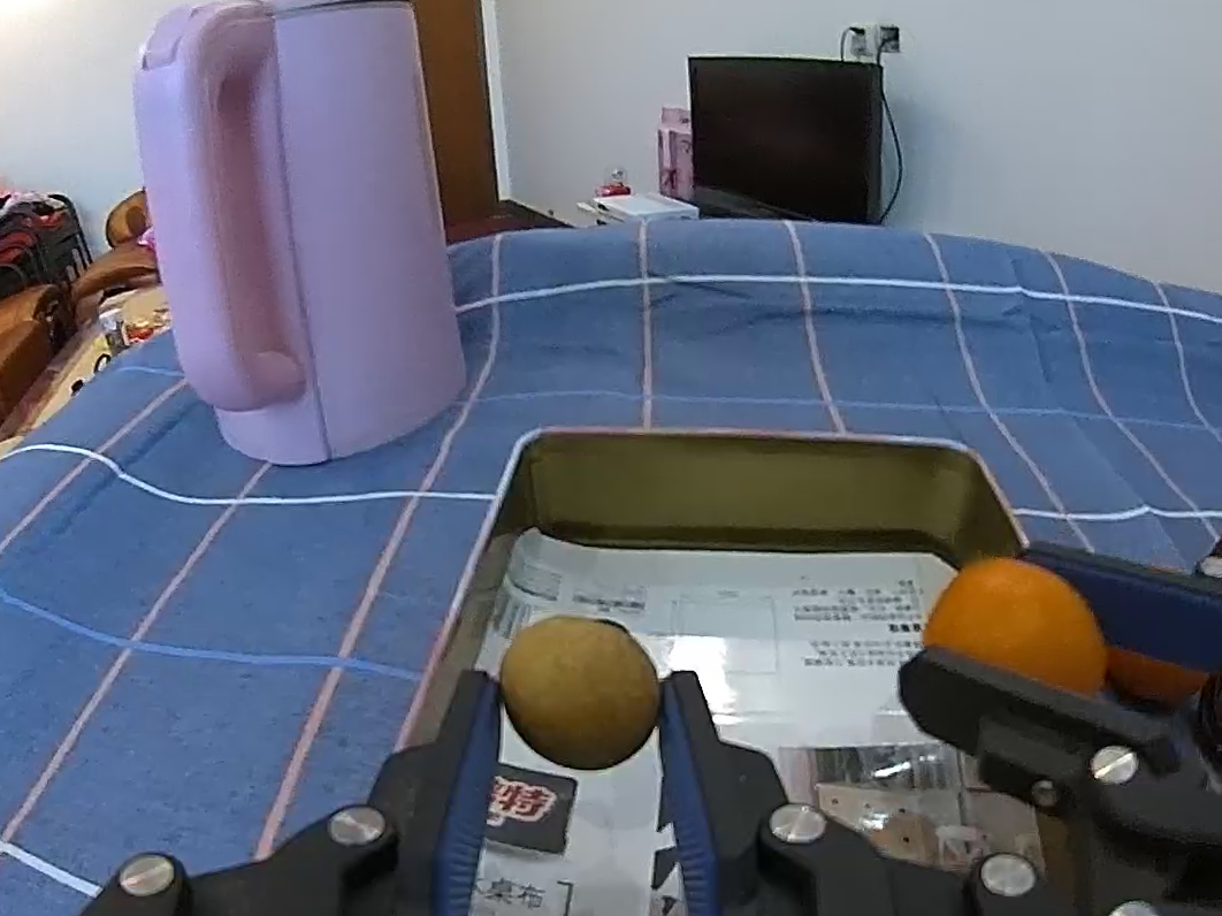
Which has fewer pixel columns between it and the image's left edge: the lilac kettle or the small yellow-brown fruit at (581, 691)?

the lilac kettle

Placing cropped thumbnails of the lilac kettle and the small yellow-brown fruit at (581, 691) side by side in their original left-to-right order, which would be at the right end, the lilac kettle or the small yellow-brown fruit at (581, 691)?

the small yellow-brown fruit

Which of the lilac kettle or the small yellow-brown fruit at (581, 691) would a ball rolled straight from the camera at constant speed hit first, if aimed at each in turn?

the small yellow-brown fruit

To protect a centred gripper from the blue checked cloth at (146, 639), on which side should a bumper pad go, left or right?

left

